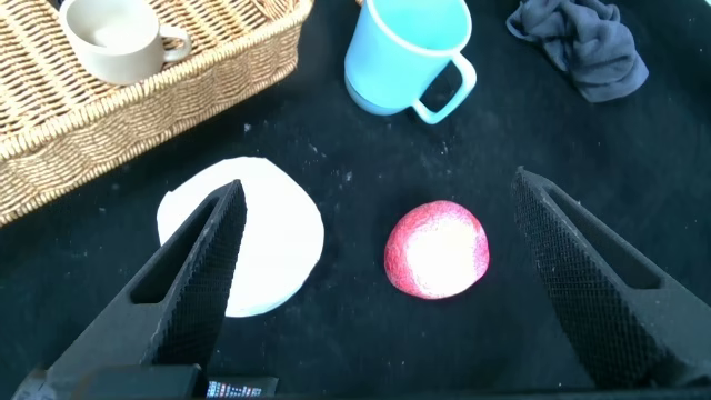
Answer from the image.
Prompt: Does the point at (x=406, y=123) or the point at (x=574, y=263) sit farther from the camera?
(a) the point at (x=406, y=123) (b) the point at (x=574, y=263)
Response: a

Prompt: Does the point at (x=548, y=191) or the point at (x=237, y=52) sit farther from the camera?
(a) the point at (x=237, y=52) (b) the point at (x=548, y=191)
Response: a

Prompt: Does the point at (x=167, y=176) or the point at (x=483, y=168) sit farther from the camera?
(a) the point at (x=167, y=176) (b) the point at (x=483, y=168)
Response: b

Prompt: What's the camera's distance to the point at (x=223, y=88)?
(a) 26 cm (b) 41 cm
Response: a

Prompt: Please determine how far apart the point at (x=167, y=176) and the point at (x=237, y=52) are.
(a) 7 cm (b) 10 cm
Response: b

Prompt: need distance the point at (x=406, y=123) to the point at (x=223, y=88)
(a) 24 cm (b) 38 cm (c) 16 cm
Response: c

